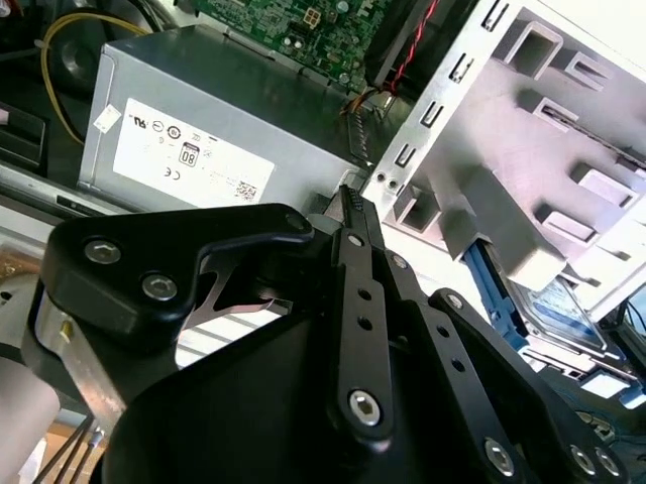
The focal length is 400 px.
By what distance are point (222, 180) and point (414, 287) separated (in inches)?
5.25

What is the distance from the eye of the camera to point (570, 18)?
0.30 meters

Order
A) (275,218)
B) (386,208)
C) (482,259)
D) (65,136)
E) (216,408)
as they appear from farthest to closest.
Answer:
(482,259) > (65,136) > (386,208) > (275,218) > (216,408)

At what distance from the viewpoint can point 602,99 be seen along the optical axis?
0.33 meters

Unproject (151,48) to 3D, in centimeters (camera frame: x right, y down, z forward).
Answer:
(-8.7, -9.8, 20.3)

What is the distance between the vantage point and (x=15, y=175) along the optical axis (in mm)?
207

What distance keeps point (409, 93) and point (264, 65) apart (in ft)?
0.49

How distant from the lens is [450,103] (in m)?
0.17

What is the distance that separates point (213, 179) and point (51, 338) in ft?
0.47

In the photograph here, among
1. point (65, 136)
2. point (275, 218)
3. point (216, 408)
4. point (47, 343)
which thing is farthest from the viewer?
point (65, 136)

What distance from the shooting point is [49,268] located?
0.07 meters

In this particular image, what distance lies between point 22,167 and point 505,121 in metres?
0.35

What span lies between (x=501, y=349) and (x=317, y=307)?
49 mm

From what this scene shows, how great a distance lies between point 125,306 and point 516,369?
0.293 feet

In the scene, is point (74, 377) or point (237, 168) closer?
point (74, 377)

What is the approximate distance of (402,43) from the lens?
174 mm

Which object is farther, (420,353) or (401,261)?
(401,261)

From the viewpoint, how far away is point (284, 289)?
0.368 feet

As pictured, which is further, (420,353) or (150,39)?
(150,39)

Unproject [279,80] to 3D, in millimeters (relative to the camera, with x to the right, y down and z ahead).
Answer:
(-30, -110, 277)

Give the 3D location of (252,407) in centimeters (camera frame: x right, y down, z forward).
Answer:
(-1.1, 2.8, 6.6)

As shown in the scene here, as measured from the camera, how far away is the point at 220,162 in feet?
0.68

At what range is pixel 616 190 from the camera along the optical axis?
35.7 centimetres
